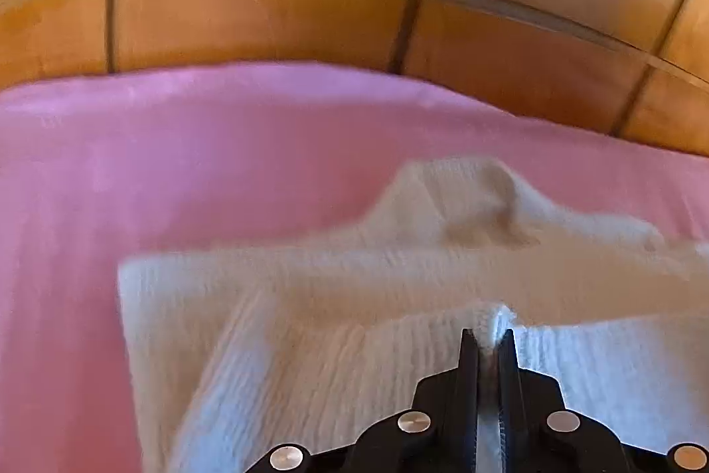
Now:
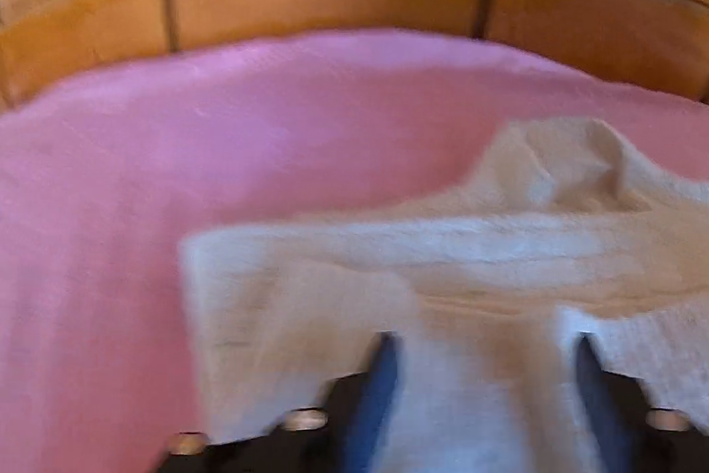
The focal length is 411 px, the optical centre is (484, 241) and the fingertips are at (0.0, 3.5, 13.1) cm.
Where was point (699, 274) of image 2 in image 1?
[585, 305]
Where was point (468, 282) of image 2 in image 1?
[361, 314]
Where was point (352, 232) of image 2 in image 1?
[264, 262]
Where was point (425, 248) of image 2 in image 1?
[324, 280]
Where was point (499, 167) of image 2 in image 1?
[397, 204]
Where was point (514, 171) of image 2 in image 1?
[411, 208]
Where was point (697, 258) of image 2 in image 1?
[583, 290]
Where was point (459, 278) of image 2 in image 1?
[353, 309]
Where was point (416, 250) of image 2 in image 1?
[317, 283]
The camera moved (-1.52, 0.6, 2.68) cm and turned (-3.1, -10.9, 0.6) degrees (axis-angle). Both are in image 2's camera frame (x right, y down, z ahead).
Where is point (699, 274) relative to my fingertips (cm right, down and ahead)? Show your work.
Match in image 1: (585, 305)
Lens distortion: too large to triangulate
Estimated depth: about 20.6 cm
Right of the camera: about 12.0 cm
Down from the camera: about 1.9 cm
Offset = (right, down, depth) - fingertips = (12.0, 1.9, 20.6) - (0.0, 3.5, 13.1) = (12.0, -1.6, 7.5) cm
Between the fingers? no
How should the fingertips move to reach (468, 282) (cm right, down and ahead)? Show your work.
Match in image 1: (361, 314)
Lens distortion: too large to triangulate
Estimated depth: about 18.5 cm
Right of the camera = (x - centre x) * depth / focal length = (468 - 484) * 18.5 / 411 = -0.7 cm
Down from the camera = (y - centre y) * depth / focal length = (282 - 241) * 18.5 / 411 = 1.8 cm
Offset = (right, down, depth) - fingertips = (-0.7, 1.8, 18.5) - (0.0, 3.5, 13.1) = (-0.7, -1.7, 5.4) cm
Between the fingers? no
